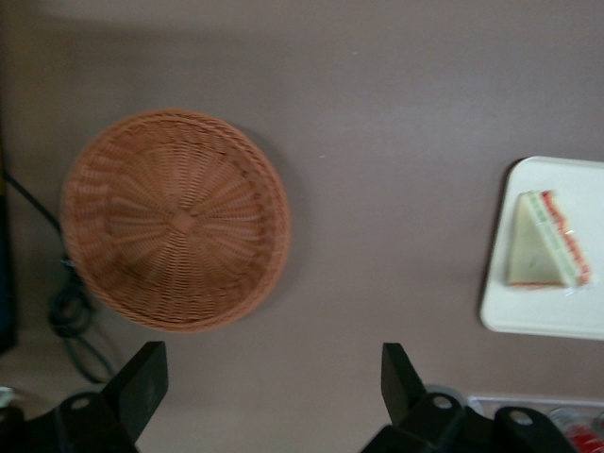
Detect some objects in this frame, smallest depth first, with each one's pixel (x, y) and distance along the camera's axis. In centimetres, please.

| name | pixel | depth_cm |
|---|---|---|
| brown wicker basket | [175, 220] | 51.1 |
| white tray | [578, 185] | 52.7 |
| red packaged item | [574, 427] | 57.7 |

